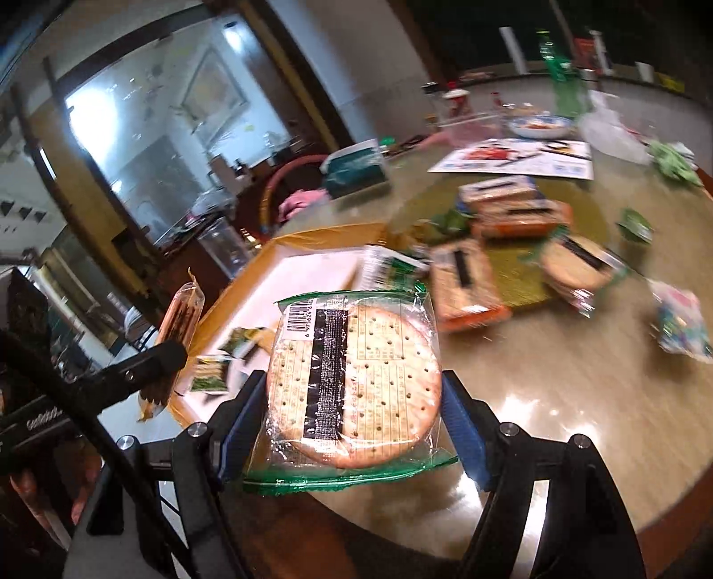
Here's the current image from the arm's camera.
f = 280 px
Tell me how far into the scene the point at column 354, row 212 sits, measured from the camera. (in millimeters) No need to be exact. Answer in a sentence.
I'd say 567mm.
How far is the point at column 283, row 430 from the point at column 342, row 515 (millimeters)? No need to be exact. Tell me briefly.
148mm or so.
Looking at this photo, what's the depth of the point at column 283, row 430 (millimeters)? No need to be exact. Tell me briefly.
Maybe 93mm.
